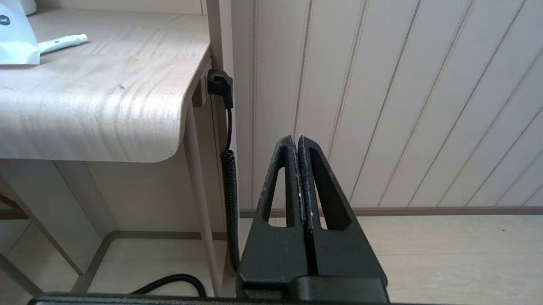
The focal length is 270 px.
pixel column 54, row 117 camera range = 0.24 m
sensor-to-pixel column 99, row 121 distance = 0.24 m
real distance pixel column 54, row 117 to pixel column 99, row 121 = 0.04 m
